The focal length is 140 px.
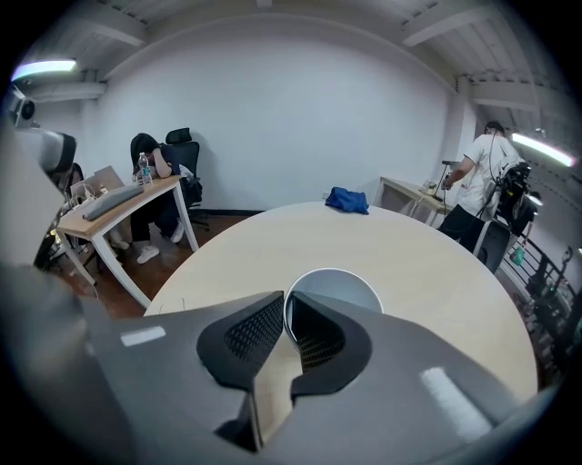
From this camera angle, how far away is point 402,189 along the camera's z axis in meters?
1.250

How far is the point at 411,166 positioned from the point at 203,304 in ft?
7.958

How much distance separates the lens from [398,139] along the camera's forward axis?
4.204 feet

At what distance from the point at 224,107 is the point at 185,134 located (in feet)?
1.753

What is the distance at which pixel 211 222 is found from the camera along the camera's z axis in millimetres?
1626

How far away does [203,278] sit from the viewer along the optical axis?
19.1 cm

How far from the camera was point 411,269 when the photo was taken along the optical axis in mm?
238

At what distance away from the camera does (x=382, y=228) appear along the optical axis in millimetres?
378

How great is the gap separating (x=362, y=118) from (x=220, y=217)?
2137 mm

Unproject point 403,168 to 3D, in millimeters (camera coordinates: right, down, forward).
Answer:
(1522, -819, 1482)

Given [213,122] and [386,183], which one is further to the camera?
[386,183]

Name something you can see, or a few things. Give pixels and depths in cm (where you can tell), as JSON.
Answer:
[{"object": "paper cup", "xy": [342, 291], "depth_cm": 12.4}, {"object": "standing person", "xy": [477, 181]}]

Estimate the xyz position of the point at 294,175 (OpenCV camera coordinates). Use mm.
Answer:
(25, -625, 1567)

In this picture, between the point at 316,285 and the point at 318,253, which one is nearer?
the point at 316,285

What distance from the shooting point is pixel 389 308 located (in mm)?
167

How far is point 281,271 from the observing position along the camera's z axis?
0.222m

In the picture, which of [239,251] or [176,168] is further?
[176,168]

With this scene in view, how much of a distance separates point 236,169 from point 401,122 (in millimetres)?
2130
